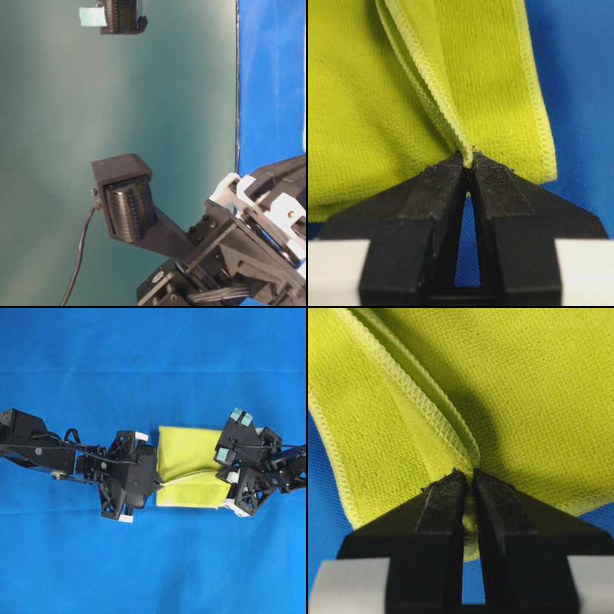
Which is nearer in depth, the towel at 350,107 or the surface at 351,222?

surface at 351,222

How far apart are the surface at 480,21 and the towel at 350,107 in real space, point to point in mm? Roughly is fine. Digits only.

67

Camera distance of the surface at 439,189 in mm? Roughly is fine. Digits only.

102

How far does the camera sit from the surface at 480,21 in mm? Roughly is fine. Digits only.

176

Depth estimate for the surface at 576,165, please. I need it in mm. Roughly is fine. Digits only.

178

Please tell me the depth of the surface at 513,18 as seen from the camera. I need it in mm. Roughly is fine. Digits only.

177

